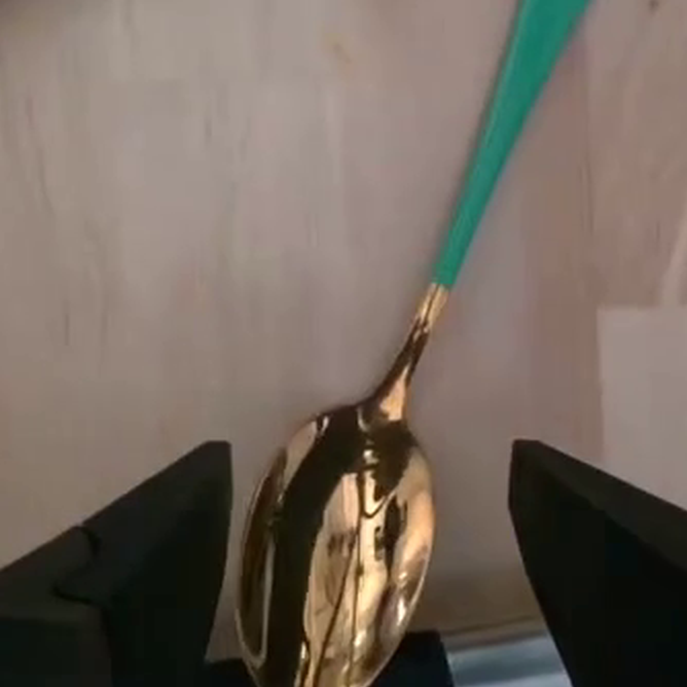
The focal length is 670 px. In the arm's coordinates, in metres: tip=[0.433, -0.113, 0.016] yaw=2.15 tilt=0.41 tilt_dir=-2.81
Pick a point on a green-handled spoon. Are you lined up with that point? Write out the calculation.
Green-handled spoon: pixel (342, 521)
Going straight down, the gripper lands at: (375, 476)
Gap right in the picture: about -0.006 m
Gap up in the picture: about -0.007 m
Picture right, in the arm's axes = (cos(yaw), sin(yaw)) = (cos(2.15), sin(2.15)) = (-0.547, 0.837)
Picture up, in the arm's axes = (-sin(yaw), cos(yaw)) = (-0.837, -0.547)
Move = gap right * picture right + gap up * picture up = -0.006 * (-0.547, 0.837) + (-0.007) * (-0.837, -0.547) = (0.009, -0.001) m
Target = tip + move = (0.433, -0.113) + (0.009, -0.001) = (0.442, -0.114) m
Distance to move = sqrt(0.009^2 + (-0.001)^2) = 0.009 m
Lined up (within 0.02 m)? 0.009 < 0.02, so yes
